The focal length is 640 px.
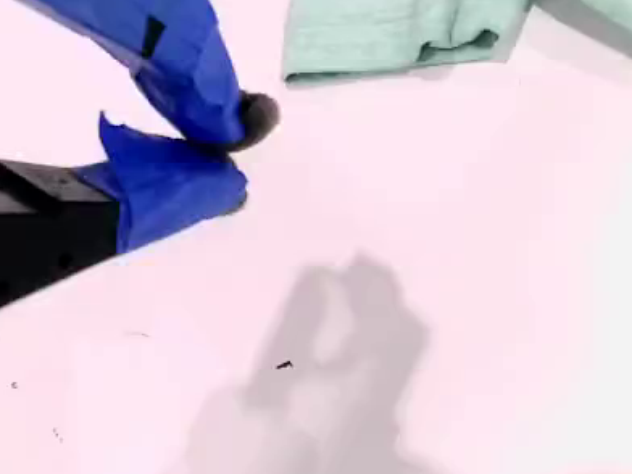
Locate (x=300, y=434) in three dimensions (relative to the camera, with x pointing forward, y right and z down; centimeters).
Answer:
(16.7, -0.4, 5.2)

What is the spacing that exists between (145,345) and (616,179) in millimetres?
143

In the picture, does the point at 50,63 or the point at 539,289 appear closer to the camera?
the point at 539,289

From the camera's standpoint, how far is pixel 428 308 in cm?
15.5

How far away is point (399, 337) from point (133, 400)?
0.095 metres

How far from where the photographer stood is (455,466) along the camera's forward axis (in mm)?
144

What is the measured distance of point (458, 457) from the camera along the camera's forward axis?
145 mm

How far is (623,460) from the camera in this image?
0.128m

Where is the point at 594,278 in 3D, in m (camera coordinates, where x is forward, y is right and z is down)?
(0.136, 0.057, 0.008)

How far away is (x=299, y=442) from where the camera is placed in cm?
16.7

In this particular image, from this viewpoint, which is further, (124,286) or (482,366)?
(124,286)

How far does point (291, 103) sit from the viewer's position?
0.188 m

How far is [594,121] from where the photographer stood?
14.2 cm

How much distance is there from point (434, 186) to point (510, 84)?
0.030m

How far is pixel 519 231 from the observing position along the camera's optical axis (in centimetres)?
14.6

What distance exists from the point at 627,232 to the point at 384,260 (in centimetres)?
5.5

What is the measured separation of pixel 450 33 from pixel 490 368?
82mm

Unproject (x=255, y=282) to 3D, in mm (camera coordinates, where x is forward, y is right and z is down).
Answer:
(184, -18, 13)

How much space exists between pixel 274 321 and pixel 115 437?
0.238 ft

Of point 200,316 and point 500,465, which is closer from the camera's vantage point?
point 500,465

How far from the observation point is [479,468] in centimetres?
14.2
